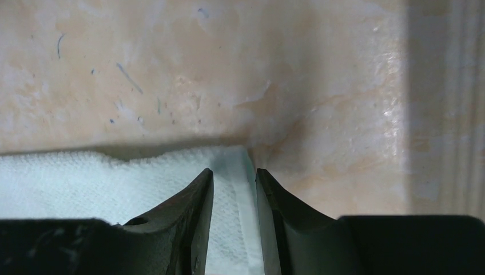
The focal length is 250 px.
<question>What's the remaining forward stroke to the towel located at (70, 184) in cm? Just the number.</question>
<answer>2.9</answer>
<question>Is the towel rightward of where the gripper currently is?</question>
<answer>nope</answer>
